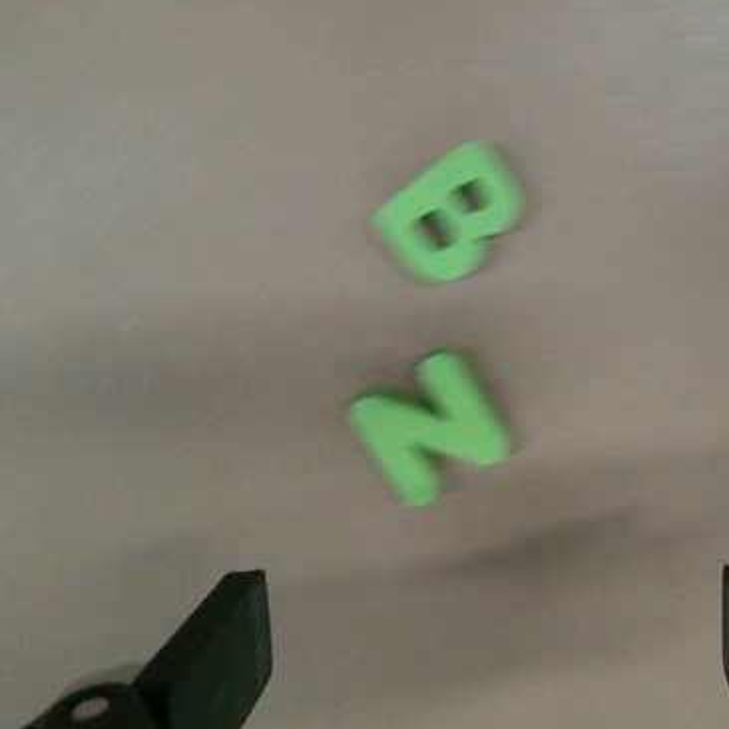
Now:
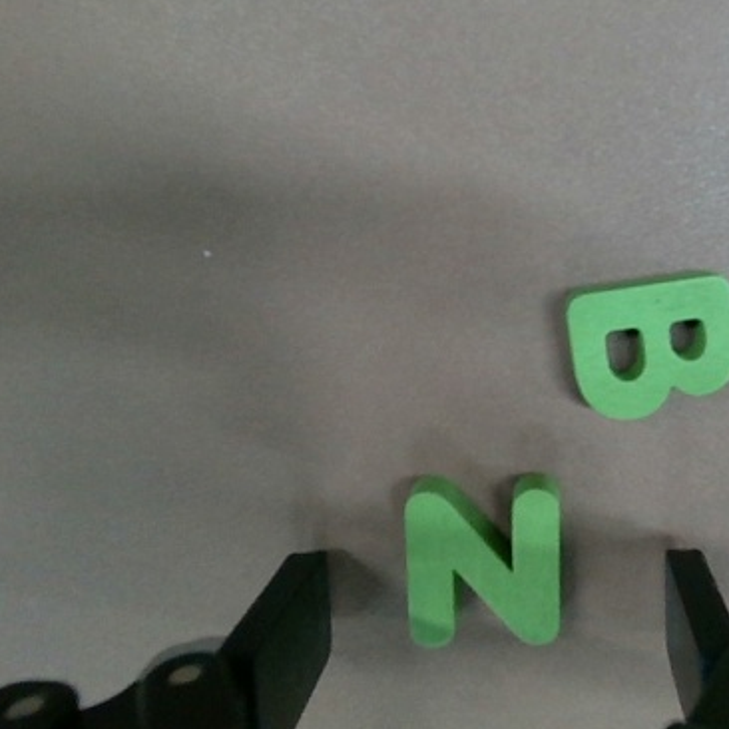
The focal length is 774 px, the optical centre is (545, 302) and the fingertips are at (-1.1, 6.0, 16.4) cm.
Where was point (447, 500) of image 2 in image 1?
[379, 401]
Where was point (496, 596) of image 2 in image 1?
[450, 443]
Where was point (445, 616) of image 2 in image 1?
[421, 476]
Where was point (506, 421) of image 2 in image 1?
[389, 325]
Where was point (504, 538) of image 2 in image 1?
[433, 401]
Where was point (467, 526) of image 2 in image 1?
[403, 409]
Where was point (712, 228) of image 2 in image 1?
[452, 112]
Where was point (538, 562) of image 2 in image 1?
[467, 404]
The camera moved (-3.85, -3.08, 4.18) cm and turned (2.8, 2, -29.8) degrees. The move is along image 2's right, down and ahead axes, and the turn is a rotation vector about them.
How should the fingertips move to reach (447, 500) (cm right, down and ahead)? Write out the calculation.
Match in image 1: (379, 401)
Lens distortion: small
With the camera's turn undone = (379, 401) rotated by (-2.8, -2, 29.8) degrees = (313, 335)
Parallax in y = 335 - 500 = -165 px
Pixels from centre = 335 - 302 = 33 px
Depth = (focal length × move down - pixels from centre × move ahead) / parallax = (774 × (-3.08) - 33 × 4.18) / (-165) = (-2383.92 - 137.94) / (-165) = -2521.86 / (-165) = 15.3 cm
Right of the camera = (x - centre x) × depth / focal length = (447 - 545) × 15.3 / 774 = -1.9 cm
Down from the camera = (y - centre y) × depth / focal length = (500 - 302) × 15.3 / 774 = 3.9 cm
Offset = (right, down, depth) - fingertips = (-1.9, 3.9, 15.3) - (-1.1, 6.0, 16.4) = (-0.8, -2.1, -1.1) cm
Between the fingers? no
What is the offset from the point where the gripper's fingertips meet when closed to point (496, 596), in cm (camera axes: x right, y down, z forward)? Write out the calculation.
Match in image 1: (450, 443)
Lens distortion: small
With the camera's turn undone = (450, 443) rotated by (-2.8, -2, 29.8) degrees = (355, 408)
Parallax in y = 408 - 596 = -188 px
Pixels from centre = 408 - 302 = 106 px
Depth = (focal length × move down - pixels from centre × move ahead) / parallax = (774 × (-3.08) - 106 × 4.18) / (-188) = (-2383.92 - 443.08) / (-188) = -2827 / (-188) = 15.0 cm
Right of the camera = (x - centre x) × depth / focal length = (496 - 545) × 15.0 / 774 = -0.9 cm
Down from the camera = (y - centre y) × depth / focal length = (596 - 302) × 15.0 / 774 = 5.7 cm
Offset = (right, down, depth) - fingertips = (-0.9, 5.7, 15.0) - (-1.1, 6.0, 16.4) = (0.2, -0.3, -1.4) cm
Between the fingers? yes
